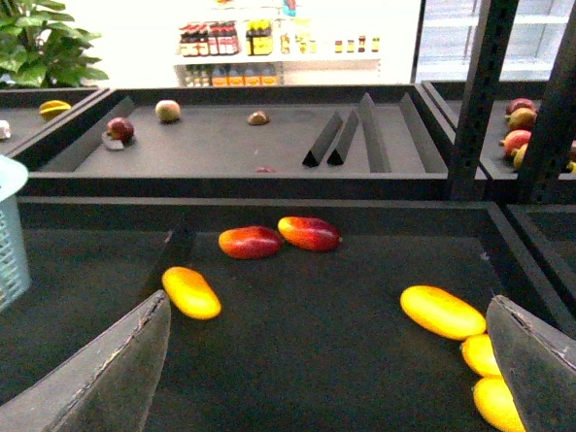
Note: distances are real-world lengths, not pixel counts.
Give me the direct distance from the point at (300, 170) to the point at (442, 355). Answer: 63.4 cm
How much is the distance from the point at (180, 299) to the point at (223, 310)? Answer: 7.3 cm
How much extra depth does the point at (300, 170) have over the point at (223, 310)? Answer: 41.6 cm
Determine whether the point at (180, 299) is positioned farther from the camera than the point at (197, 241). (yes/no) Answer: no
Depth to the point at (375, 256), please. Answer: 74.7 cm
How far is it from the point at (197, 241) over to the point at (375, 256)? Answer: 36.5 cm
